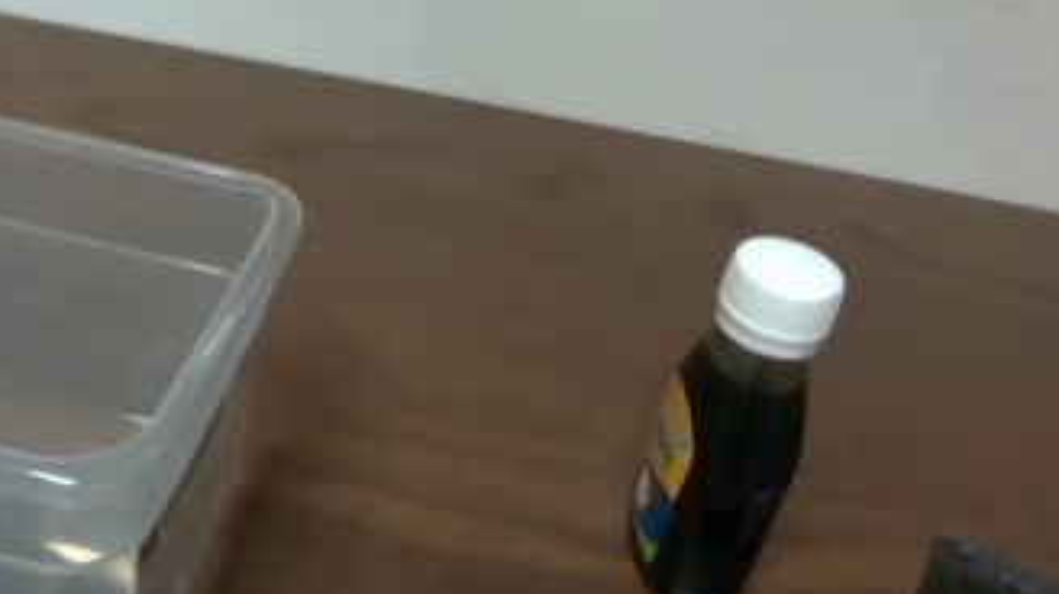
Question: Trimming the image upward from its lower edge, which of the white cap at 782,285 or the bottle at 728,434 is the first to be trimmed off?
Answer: the bottle

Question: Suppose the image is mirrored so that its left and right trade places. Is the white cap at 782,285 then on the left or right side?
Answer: left

